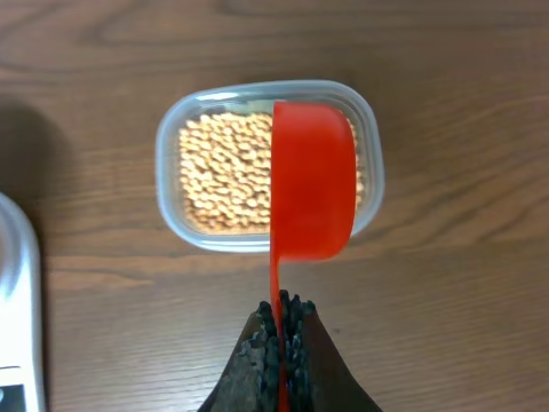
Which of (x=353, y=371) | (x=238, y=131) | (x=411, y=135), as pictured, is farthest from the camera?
(x=411, y=135)

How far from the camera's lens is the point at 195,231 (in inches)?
10.35

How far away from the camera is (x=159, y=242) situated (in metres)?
0.332

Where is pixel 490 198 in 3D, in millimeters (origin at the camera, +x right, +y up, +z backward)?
(189, 7, -326)

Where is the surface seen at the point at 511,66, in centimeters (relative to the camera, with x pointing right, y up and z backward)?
(22.0, 12.9, -34.2)

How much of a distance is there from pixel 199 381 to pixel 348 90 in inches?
10.41

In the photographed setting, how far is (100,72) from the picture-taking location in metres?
0.356

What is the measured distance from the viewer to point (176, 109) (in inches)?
10.66

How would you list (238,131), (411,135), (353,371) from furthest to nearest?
1. (411,135)
2. (353,371)
3. (238,131)

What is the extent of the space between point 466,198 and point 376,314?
0.128 m

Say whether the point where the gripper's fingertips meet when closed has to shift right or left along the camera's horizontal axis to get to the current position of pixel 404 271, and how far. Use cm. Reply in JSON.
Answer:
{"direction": "right", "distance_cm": 11.2}

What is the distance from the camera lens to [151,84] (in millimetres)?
353

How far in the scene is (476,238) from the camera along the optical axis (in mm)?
321

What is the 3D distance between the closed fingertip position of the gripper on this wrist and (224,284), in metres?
0.236

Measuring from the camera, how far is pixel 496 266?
317 millimetres

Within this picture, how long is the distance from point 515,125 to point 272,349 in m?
0.353

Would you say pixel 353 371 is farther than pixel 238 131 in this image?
Yes

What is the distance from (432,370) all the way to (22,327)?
344mm

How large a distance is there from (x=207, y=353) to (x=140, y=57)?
28.2 cm

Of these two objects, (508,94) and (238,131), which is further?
(508,94)

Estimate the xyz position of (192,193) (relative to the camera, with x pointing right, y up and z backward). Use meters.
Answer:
(-0.061, 0.009, -0.276)

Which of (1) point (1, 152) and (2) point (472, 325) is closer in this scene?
(2) point (472, 325)

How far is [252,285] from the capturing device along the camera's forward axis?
324mm

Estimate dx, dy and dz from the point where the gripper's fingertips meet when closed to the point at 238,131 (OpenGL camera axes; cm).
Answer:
(-2.7, 9.2, -19.3)

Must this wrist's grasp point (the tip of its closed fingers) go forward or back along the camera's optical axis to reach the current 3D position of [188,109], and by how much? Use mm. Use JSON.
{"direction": "forward", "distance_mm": 177}

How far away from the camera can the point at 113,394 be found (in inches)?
12.46

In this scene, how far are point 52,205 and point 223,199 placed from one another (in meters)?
0.180
